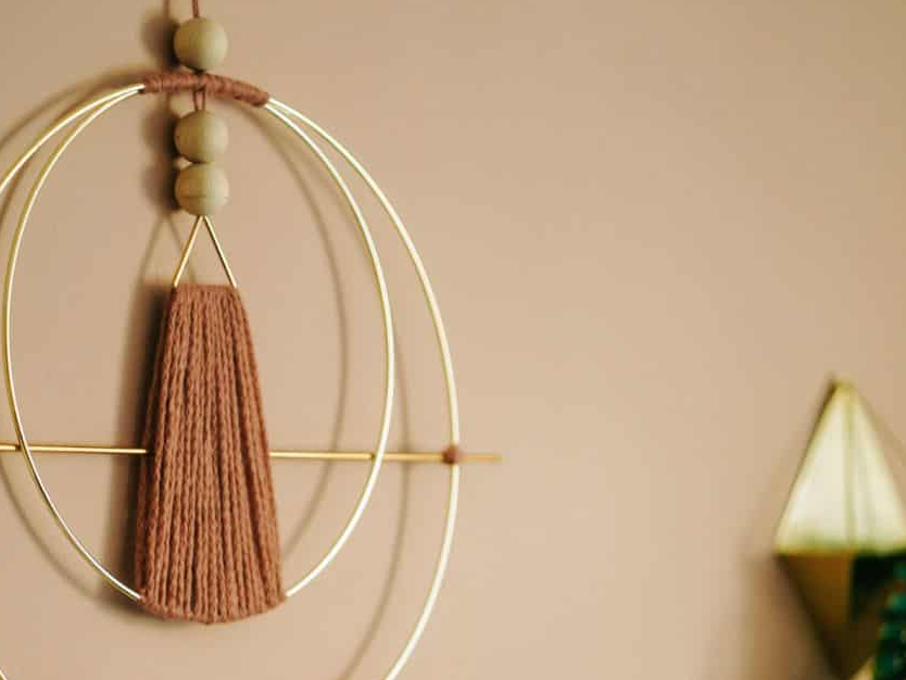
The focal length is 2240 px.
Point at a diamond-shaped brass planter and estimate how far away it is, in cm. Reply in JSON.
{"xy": [843, 532], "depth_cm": 105.1}
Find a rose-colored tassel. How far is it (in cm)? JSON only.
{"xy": [206, 469], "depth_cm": 83.2}
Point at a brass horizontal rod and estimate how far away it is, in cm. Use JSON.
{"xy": [140, 451], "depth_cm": 82.4}
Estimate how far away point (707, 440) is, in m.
1.007
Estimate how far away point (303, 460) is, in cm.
87.6
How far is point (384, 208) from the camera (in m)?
0.892
